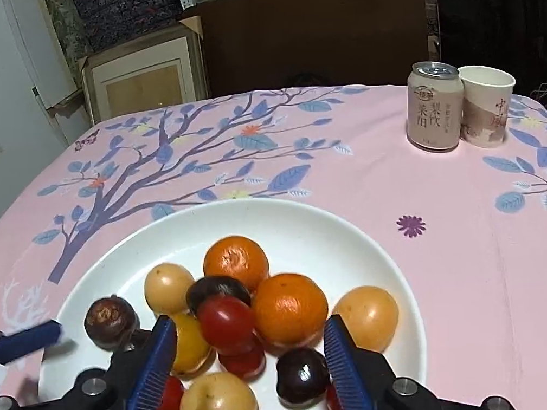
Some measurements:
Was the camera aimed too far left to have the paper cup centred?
Yes.
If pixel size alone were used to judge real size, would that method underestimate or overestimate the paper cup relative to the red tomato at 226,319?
Underestimate.
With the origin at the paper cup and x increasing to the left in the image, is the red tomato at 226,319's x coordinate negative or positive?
Positive.
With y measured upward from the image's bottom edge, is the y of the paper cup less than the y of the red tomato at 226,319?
No.
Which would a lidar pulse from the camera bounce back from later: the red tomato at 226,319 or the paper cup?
The paper cup.
